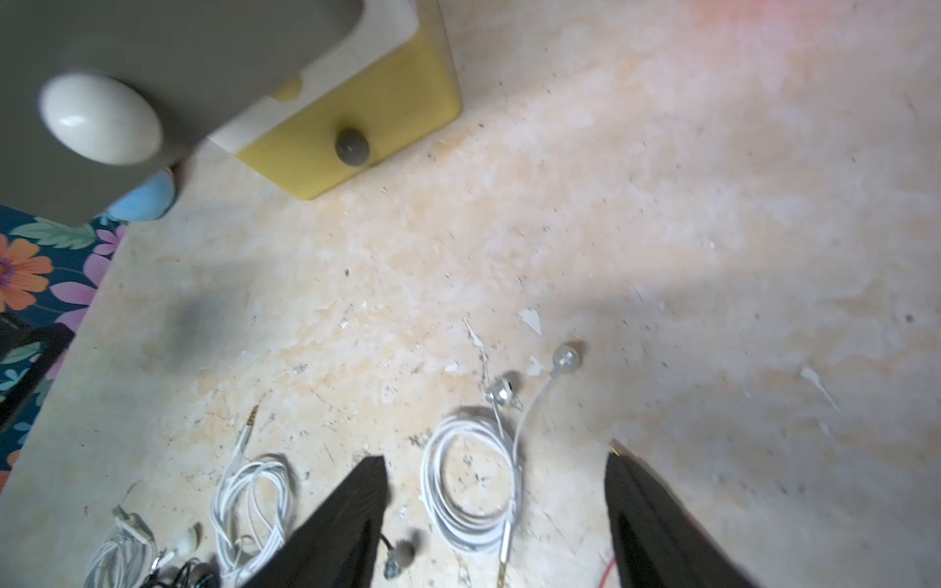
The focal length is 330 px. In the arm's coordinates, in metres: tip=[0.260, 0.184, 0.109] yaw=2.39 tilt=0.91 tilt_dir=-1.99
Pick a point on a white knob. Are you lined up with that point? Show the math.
White knob: pixel (96, 115)
Where the gripper would land if lowered vertically: (561, 452)
Offset right in the image ≈ -0.123 m
Offset up in the image ≈ 0.108 m
Image right, in the arm's axes = (cos(yaw), sin(yaw)) = (cos(2.39), sin(2.39)) = (-0.731, 0.683)
Image up, in the arm's axes = (-sin(yaw), cos(yaw)) = (-0.683, -0.731)
Move = offset right × image right + offset up × image up = -0.123 × (-0.731, 0.683) + 0.108 × (-0.683, -0.731) = (0.016, -0.163) m
Target = tip + move = (0.260, 0.184) + (0.016, -0.163) = (0.276, 0.021) m
Distance to move = √(0.016² + (-0.163)²) = 0.164 m
Lined up (within 0.02 m)? 0.164 ≥ 0.02, so no
